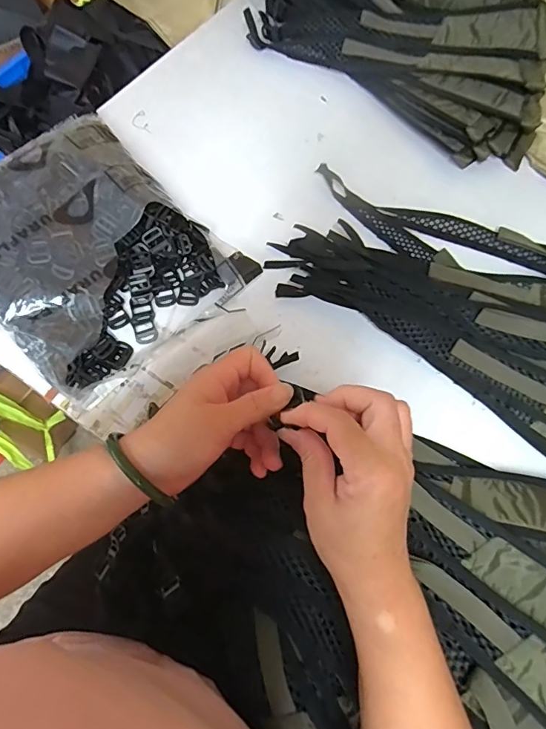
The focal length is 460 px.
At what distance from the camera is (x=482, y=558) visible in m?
0.440

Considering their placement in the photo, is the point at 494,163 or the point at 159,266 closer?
the point at 159,266

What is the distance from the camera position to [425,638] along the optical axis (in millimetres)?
297

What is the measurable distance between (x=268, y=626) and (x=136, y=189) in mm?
498

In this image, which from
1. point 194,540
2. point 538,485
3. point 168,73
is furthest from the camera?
point 168,73

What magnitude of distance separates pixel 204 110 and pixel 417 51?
1.128ft

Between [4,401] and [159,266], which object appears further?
[4,401]

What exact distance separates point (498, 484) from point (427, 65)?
61.2 centimetres

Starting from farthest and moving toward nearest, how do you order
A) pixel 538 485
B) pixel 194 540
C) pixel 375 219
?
pixel 375 219, pixel 538 485, pixel 194 540

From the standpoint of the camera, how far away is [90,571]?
0.502 meters

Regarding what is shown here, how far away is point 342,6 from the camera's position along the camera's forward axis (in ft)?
2.301

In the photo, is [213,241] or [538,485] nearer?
[538,485]

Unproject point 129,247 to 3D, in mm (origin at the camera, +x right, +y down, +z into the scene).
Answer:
(-178, -145, 548)

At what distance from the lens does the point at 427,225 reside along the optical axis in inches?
24.27

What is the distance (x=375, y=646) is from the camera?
28.8 centimetres

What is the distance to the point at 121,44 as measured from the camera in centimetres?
90.1

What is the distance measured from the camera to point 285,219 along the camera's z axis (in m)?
0.618

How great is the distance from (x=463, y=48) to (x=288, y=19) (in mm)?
278

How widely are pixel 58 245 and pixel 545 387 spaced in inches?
23.14

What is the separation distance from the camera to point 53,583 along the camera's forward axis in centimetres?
51.8

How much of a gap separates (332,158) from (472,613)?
58.6 cm

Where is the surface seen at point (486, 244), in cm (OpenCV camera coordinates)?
(28.3, -16.1, 61.4)

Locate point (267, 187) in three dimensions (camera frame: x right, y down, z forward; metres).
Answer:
(-0.009, -0.254, 0.639)
